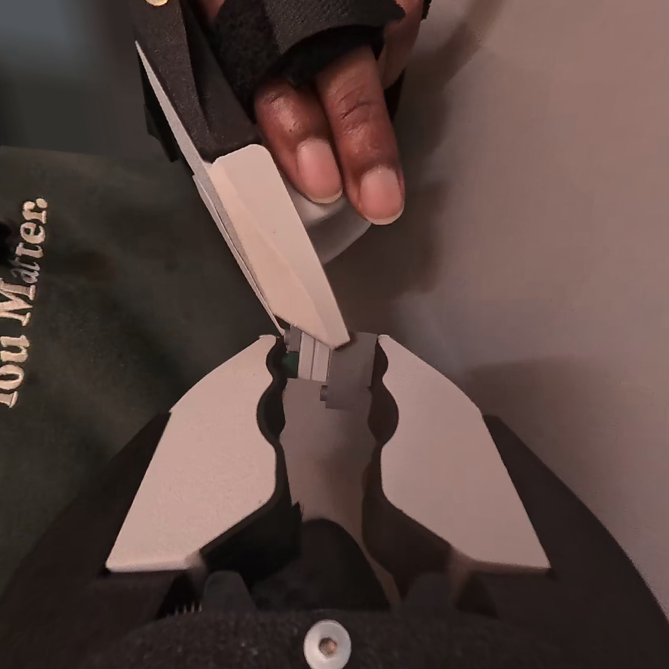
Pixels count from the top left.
[request] If I'm looking through this camera, how far away is point (588, 345)? Give it in cm.
[reply] 13.2 cm
[request] the depth at point (90, 569)? Give it in cm.
[reply] 5.8 cm
[request] Please report the distance between the lens and point (229, 476). Give it in cm.
[reply] 7.5 cm
[request] Depth estimate for point (127, 433), please. Give it in cm.
[reply] 22.5 cm
[request] camera-to-point (599, 358) minus camera-to-point (134, 514)? Give it in cm.
[reply] 6.2 cm
[request] Point (235, 161) — depth? Give it in cm.
[reply] 10.0 cm
[request] How far from point (229, 476) is point (127, 433)? Give it in cm.
[reply] 18.3 cm
